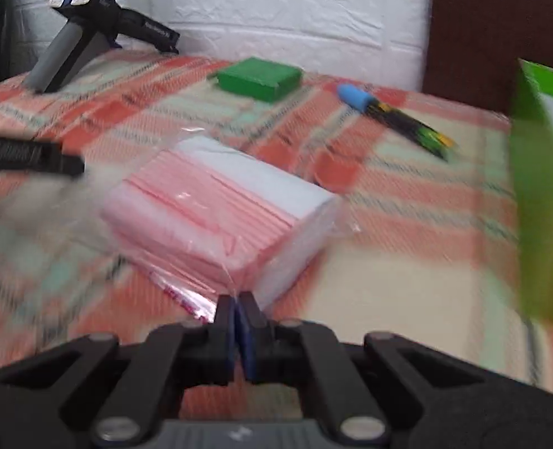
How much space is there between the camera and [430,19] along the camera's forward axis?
1.218 feet

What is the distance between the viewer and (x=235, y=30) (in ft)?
1.57

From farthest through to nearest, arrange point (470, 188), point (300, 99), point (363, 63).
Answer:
1. point (363, 63)
2. point (300, 99)
3. point (470, 188)

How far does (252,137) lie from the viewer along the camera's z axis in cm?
30.1

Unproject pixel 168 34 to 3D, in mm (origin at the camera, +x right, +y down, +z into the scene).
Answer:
(-128, -232, 456)

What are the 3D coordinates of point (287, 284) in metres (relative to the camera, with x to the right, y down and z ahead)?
(0.005, 0.025, 0.170)

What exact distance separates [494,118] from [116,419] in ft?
1.34

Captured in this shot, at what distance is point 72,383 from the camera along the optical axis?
6.4 centimetres

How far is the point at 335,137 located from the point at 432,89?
0.18 m

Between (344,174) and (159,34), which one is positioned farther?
(159,34)

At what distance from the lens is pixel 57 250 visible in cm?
19.7

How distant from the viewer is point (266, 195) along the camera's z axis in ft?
0.53

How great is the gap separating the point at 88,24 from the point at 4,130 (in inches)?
6.72

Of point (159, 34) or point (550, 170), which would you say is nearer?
point (550, 170)

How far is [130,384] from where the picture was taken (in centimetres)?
6.8

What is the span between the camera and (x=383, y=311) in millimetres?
172

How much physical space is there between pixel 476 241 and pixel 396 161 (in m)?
0.09
